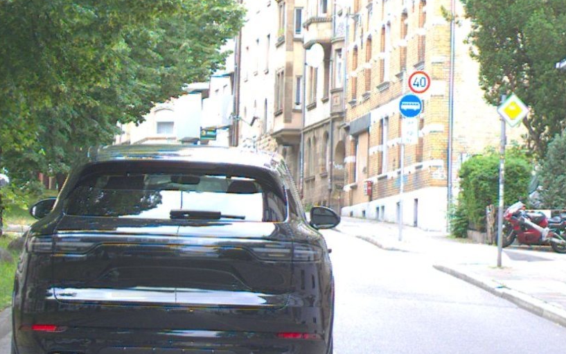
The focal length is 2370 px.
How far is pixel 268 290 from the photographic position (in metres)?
13.5

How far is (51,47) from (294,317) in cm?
2523

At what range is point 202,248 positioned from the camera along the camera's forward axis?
44.0ft

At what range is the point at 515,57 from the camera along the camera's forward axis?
6174 centimetres

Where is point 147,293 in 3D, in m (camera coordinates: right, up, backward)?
(-0.76, -0.65, -13.22)

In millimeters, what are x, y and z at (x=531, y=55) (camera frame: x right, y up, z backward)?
(6452, 3117, -61722)

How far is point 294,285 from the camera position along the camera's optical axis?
1347 centimetres

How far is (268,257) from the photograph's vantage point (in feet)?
44.1

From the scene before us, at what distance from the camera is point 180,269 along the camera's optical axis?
13362 mm

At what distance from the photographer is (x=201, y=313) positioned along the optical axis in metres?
13.4

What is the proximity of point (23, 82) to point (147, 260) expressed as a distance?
84.2 feet

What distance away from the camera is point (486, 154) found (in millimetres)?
64406

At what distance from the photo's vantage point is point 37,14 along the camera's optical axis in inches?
1513

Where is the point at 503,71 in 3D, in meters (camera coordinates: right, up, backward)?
(5.83, 2.78, -63.02)

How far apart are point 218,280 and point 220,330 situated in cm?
28

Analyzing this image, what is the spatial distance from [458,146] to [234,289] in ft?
196
